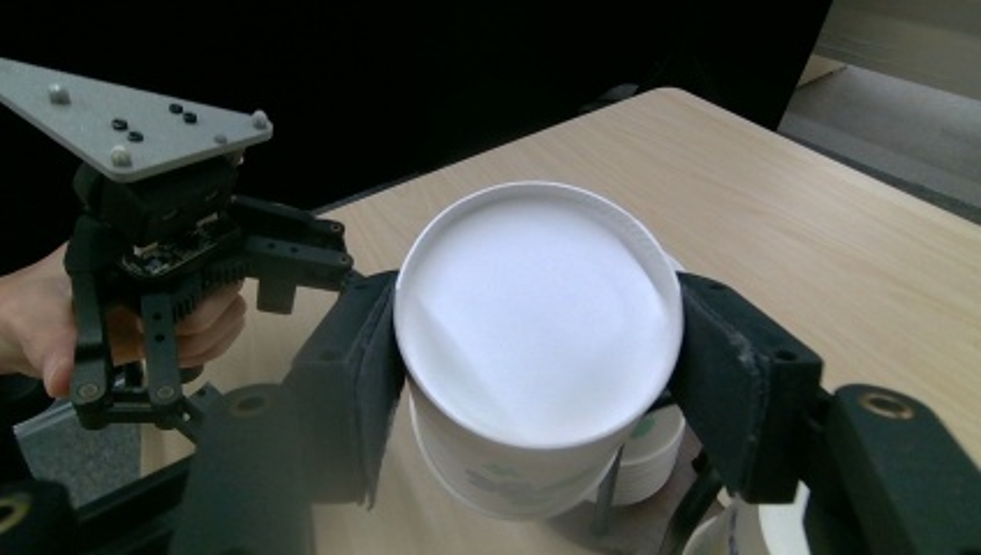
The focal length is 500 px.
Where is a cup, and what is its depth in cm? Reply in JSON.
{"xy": [540, 327], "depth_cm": 8.6}
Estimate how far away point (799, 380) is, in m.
0.07
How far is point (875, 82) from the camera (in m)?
1.74
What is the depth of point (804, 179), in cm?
43.9
